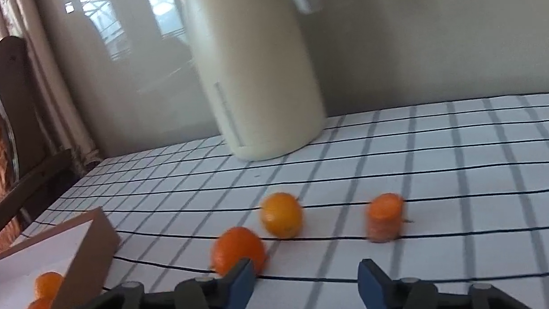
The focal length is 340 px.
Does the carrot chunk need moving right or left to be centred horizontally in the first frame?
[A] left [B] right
[A] left
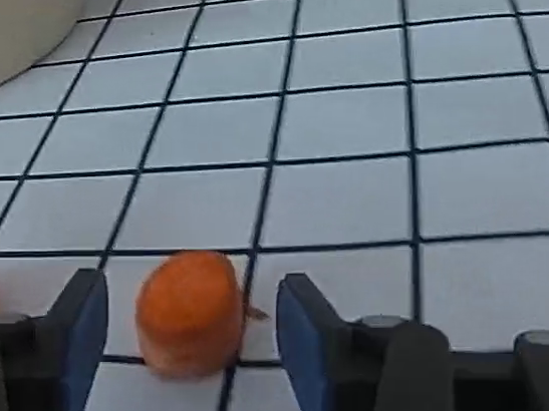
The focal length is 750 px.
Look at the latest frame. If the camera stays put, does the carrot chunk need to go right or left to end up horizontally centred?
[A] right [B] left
[A] right
